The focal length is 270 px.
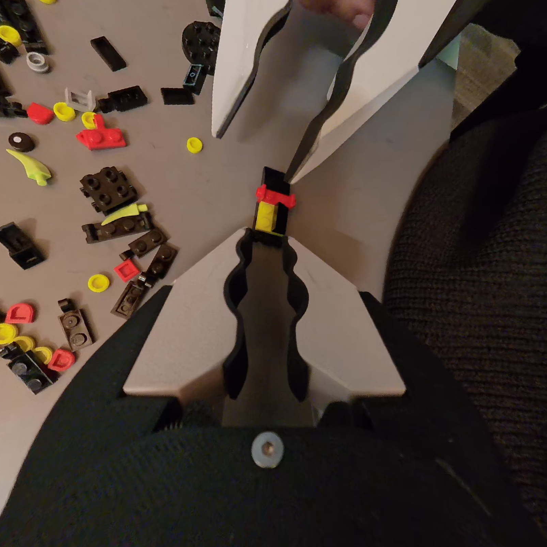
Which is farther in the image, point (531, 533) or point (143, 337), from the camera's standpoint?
point (143, 337)

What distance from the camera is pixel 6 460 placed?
104 mm

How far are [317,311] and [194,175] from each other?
10.4 cm

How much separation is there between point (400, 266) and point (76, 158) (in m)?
0.187

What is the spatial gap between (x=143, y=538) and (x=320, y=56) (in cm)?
25.1

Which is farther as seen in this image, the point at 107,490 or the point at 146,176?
the point at 146,176

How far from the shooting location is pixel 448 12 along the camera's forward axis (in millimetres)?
94

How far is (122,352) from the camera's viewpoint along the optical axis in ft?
0.241

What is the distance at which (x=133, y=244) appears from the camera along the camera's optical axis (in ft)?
0.414

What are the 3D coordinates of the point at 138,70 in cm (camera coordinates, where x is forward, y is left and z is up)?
(14.1, 7.1, 10.8)

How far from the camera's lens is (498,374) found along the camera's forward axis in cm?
14.1

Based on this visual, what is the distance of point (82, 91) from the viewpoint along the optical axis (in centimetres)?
12.9

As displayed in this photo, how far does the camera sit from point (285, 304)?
0.156 metres

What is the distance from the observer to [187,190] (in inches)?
5.64

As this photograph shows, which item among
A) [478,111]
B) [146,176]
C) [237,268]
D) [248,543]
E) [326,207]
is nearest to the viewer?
[248,543]

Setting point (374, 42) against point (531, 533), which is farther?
point (374, 42)

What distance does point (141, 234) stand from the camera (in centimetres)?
13.2

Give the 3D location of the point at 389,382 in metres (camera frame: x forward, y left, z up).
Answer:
(0.067, -0.028, -0.026)

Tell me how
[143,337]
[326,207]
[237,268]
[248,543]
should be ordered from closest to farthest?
1. [248,543]
2. [143,337]
3. [237,268]
4. [326,207]

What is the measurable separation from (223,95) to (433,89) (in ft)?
0.761

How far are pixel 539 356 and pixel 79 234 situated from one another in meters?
0.227

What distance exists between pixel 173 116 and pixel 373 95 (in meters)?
0.103

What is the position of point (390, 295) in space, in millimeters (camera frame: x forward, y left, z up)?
(174, -74, -13)
